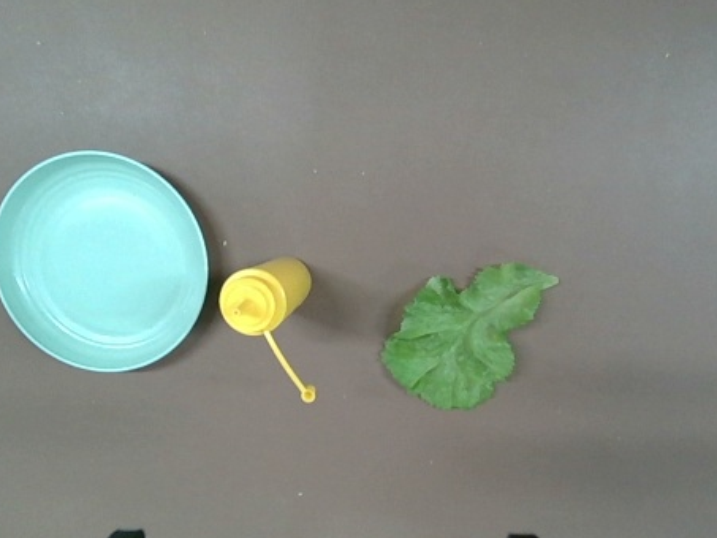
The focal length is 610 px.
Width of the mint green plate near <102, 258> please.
Probably around 20.0 centimeters.
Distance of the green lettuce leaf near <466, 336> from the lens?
It's roughly 55.8 centimeters from the lens.
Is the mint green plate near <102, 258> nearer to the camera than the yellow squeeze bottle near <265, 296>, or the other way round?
The yellow squeeze bottle is the nearer one.
